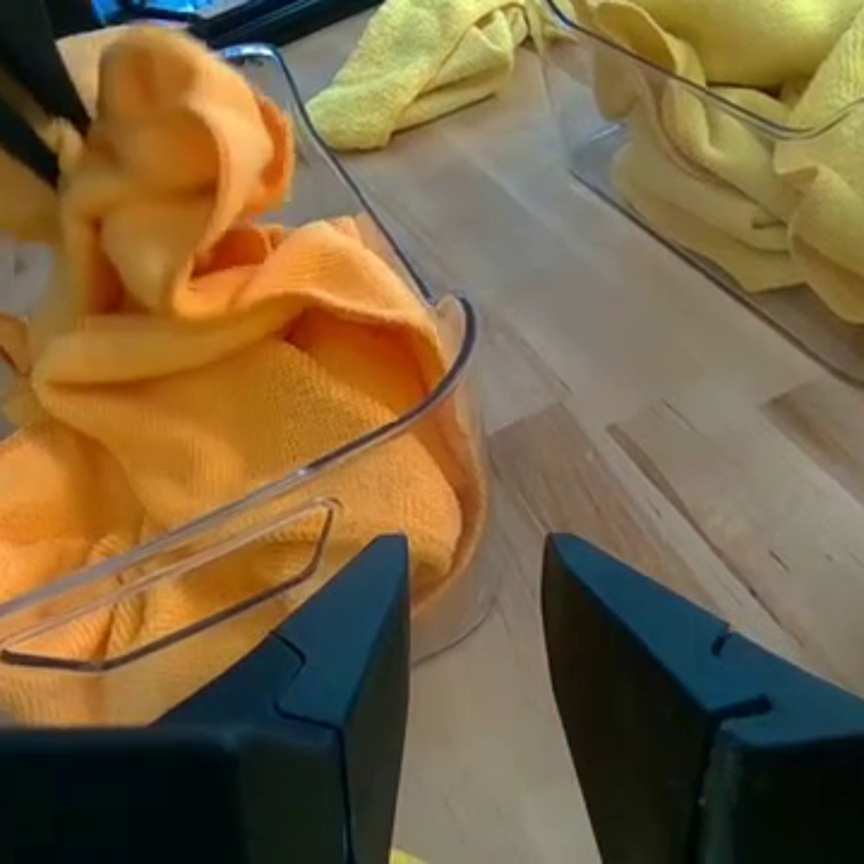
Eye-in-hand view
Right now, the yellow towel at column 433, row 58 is 424 mm from the gripper tips.
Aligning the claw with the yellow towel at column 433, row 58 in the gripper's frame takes 6 mm right and 103 mm up.
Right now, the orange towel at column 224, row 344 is 139 mm from the gripper tips.
